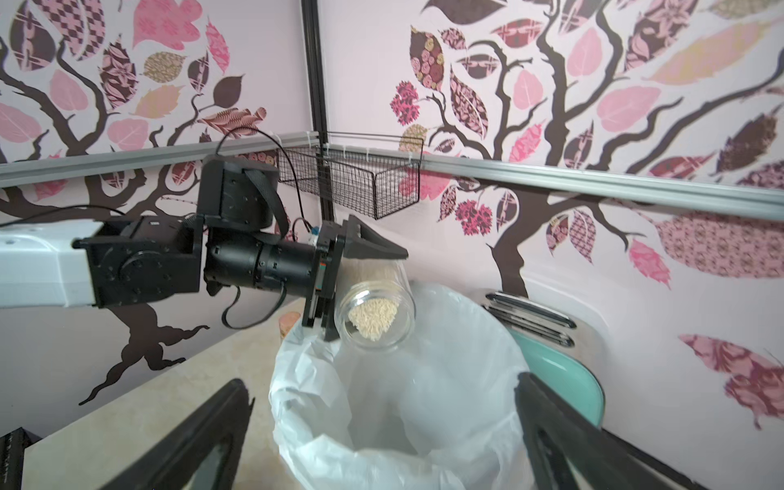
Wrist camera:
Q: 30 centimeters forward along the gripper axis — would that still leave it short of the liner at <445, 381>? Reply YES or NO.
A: NO.
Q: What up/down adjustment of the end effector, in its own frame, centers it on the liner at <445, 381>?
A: The up/down offset of the liner at <445, 381> from the tool axis, in the tool frame, is 25.5 centimeters down.
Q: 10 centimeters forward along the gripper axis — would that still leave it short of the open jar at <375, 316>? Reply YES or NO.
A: YES.
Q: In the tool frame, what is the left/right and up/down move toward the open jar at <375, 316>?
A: The in-plane displacement from the gripper axis to the open jar at <375, 316> amounts to 0.9 centimeters left and 11.4 centimeters down.
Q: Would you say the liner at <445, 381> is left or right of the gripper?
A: Measured against the claw, the liner at <445, 381> lies right.
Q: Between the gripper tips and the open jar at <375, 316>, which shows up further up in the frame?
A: In the frame, the open jar at <375, 316> appears further up.
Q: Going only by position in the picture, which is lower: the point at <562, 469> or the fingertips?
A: In the picture, the point at <562, 469> appears lower than the fingertips.
